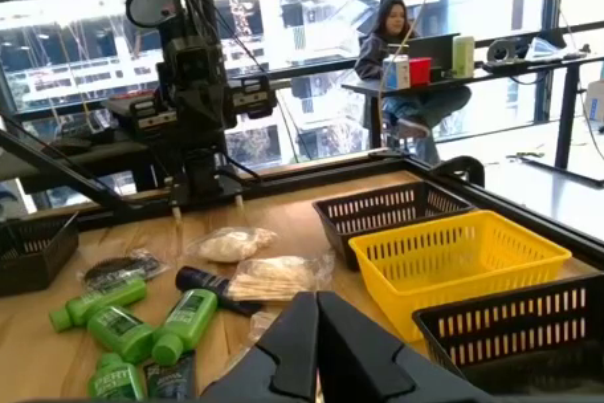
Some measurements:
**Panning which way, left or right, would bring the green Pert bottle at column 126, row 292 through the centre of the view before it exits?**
Left.

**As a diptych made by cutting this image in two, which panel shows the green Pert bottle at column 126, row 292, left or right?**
Left.

